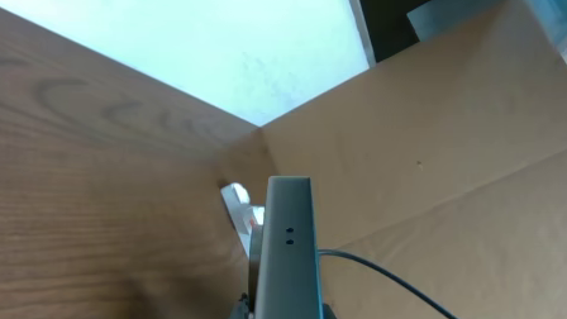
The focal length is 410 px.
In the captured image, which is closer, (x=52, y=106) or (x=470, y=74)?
(x=52, y=106)

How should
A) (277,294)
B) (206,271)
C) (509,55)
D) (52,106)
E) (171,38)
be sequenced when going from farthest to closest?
(509,55), (171,38), (206,271), (52,106), (277,294)

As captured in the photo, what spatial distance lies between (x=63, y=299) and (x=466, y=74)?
1.007 m

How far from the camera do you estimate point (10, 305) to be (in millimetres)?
316

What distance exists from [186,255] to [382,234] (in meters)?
0.638

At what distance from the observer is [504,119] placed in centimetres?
99.9

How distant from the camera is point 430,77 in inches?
42.32

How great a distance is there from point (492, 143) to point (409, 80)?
0.267 metres

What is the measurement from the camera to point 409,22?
3.625 ft

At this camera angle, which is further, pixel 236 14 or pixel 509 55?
pixel 509 55

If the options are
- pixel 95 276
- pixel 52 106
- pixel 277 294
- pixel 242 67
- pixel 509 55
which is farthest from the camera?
pixel 509 55

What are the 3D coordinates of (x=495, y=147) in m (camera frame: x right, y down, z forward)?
(0.525, -0.030, 1.002)

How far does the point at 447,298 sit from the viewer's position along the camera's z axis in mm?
997

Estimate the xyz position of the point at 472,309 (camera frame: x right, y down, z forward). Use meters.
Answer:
(0.464, 0.367, 0.974)

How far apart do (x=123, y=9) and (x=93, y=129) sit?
0.545 ft

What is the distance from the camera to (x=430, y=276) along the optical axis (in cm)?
101.7

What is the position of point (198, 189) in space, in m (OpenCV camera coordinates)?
(-0.145, 0.051, 0.705)

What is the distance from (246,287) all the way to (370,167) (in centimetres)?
54.3

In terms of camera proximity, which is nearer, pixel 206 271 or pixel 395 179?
pixel 206 271

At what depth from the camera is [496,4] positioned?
1.026m

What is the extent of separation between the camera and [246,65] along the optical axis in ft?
2.788

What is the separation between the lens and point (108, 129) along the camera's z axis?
544 millimetres

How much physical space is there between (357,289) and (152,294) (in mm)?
720
